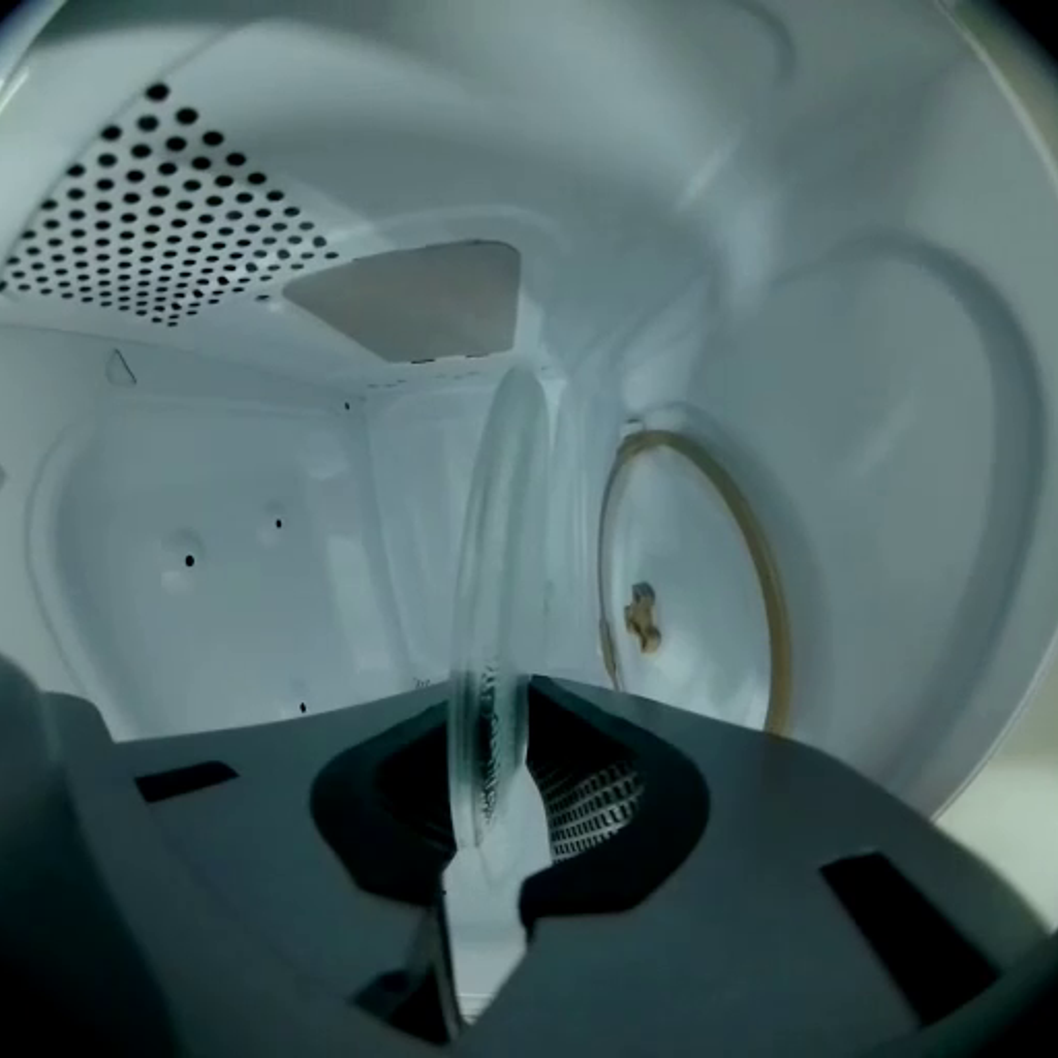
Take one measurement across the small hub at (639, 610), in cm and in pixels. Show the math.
True span ≈ 3.7 cm
Endpoints: (636, 583), (646, 653)
Span in the image = √((646 − 636)² + (653 − 583)²) = 71 px
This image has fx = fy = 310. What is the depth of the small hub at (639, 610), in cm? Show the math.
Distance = focal length × true span / span in the image = 310 × 3.7 / 71 = 16.2 cm
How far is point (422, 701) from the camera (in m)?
0.08
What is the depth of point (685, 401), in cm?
10.1
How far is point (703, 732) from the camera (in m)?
0.06
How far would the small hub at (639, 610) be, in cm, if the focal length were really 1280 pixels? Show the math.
Distance = focal length × true span / span in the image = 1280 × 3.7 / 71 = 66.7 cm
